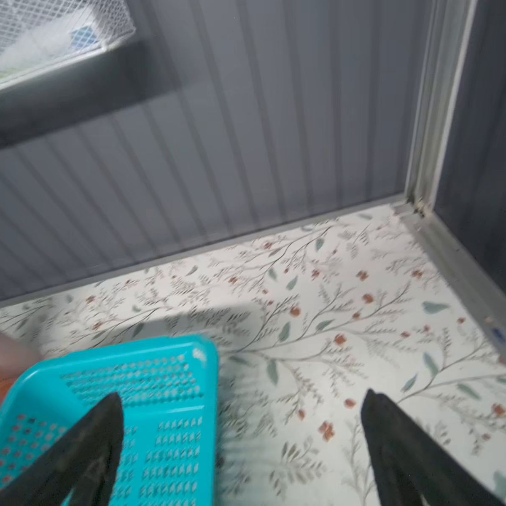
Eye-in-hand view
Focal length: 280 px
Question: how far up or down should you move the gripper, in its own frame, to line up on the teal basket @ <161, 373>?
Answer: 178 mm down

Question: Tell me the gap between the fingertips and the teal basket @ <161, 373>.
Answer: 266 mm

